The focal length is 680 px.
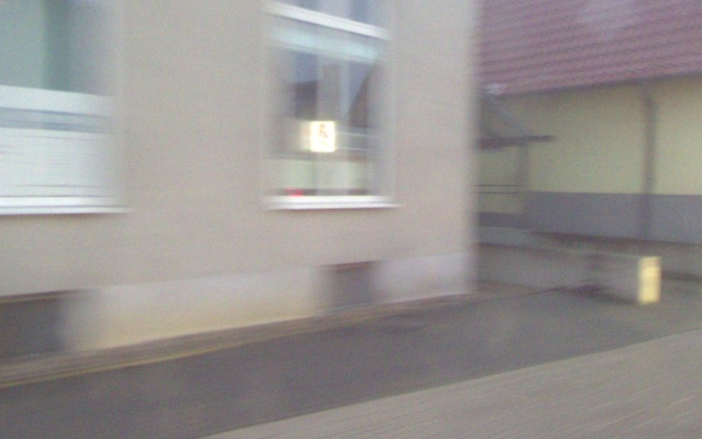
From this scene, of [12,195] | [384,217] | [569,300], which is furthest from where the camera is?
[569,300]

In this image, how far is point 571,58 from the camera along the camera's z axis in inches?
614

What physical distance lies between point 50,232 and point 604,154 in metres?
12.3

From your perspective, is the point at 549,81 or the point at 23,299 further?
the point at 549,81

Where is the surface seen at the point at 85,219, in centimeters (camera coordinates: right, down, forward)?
(-215, 0, 540)

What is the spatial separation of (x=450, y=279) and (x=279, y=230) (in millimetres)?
2969

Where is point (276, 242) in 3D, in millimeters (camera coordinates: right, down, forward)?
(-757, 229, 6837)

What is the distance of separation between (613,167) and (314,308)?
957cm

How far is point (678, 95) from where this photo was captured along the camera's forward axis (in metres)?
13.5

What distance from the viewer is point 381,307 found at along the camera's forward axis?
7783 millimetres

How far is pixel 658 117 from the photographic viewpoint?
13763 mm

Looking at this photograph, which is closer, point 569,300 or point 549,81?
point 569,300

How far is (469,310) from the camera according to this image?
313 inches

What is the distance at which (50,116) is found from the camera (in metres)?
5.23

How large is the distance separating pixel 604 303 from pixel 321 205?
4.06 m

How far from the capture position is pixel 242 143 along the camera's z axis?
6.48 m

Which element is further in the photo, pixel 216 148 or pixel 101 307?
pixel 216 148

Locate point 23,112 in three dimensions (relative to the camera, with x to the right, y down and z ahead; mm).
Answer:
(-2519, -790, 5084)

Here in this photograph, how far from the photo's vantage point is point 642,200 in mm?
13981

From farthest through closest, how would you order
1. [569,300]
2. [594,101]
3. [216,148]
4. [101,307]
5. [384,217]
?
[594,101] → [569,300] → [384,217] → [216,148] → [101,307]

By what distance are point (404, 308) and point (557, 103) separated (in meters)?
9.33

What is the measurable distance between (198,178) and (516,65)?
12.3 meters

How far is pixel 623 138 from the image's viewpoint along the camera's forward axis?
14381 millimetres
